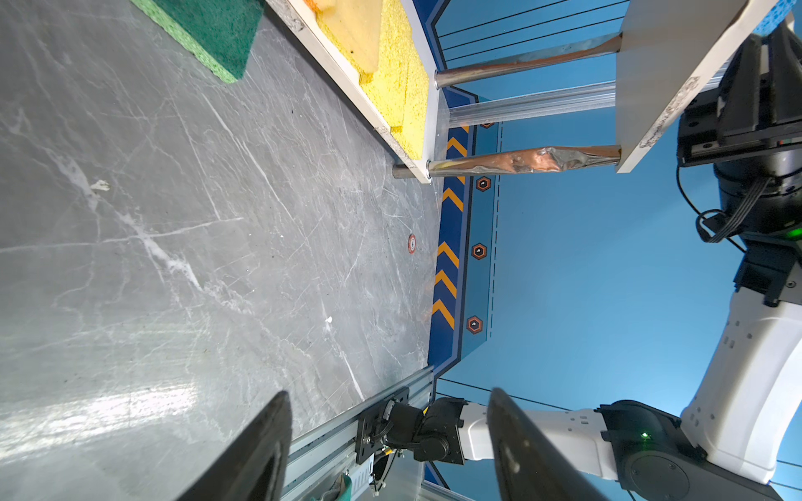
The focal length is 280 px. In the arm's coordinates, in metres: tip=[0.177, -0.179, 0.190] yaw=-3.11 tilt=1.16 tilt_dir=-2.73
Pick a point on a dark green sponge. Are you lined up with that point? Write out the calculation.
Dark green sponge: at (208, 34)
Where the gripper would land if lowered straight down: (112, 321)
Error right in the image ~ 0.059 m
Error up in the image ~ 0.175 m
Image right, in the arm's axes = (cos(yaw), sin(yaw)) = (cos(-3.11), sin(-3.11)) = (-1.000, -0.032)
Image up, in the arm's axes = (-sin(yaw), cos(yaw)) = (0.032, -1.000)
Move = error right * image right + error up * image up = 0.059 * (-1.000, -0.032) + 0.175 * (0.032, -1.000) = (-0.053, -0.177) m
Target = tip + move = (0.177, -0.179) + (-0.053, -0.177) = (0.124, -0.356) m
Distance to move = sqrt((-0.053)**2 + (-0.177)**2) = 0.185 m
Lined up (within 0.02 m)? 0.185 >= 0.02, so no
